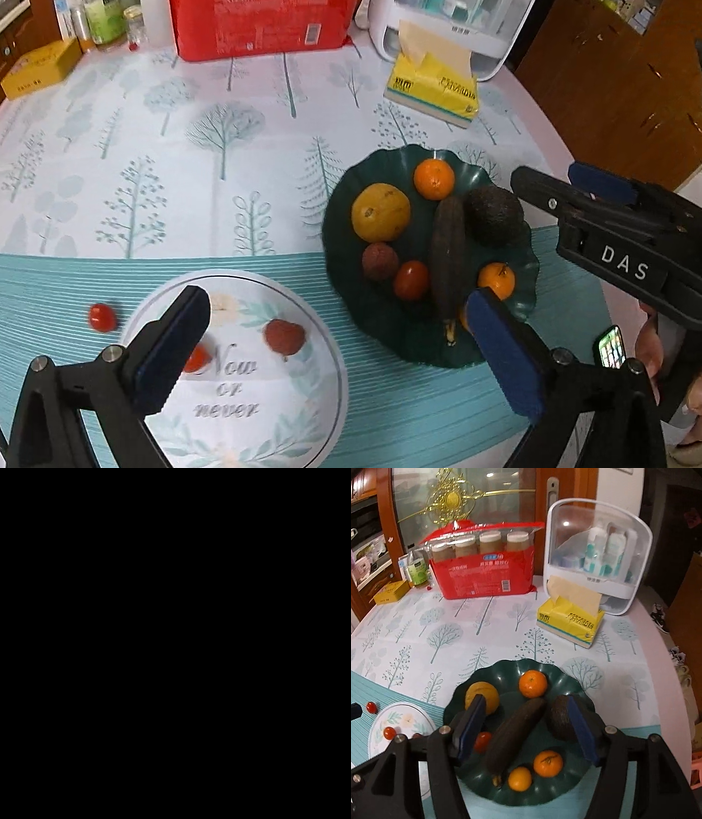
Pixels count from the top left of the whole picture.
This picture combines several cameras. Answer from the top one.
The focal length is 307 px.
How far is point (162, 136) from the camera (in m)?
0.322
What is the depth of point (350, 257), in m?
0.265
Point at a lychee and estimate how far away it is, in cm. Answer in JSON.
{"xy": [379, 261], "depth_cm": 25.1}
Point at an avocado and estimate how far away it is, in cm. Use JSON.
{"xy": [494, 210], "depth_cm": 27.6}
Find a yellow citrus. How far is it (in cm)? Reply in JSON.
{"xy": [381, 212], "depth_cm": 25.6}
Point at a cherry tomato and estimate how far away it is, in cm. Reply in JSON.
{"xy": [412, 280], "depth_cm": 24.5}
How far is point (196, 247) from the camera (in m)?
0.260
